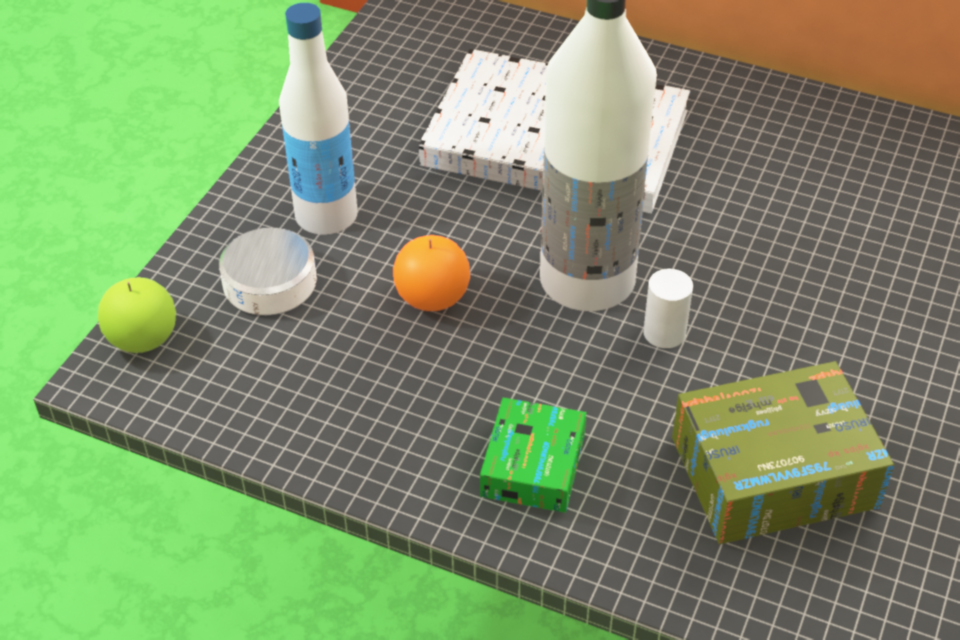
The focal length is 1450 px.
The Euclidean distance from the box at pixel 780,452 to pixel 386,429 measures 0.3 m.
The bottle at pixel 316,129 lies at roughly 1.3 m from the camera.
Judging by eye, the box at pixel 780,452 is 1.1 m from the camera.
Measured from the camera, the farther of the cylinder at pixel 667,308 and pixel 430,602 is pixel 430,602.
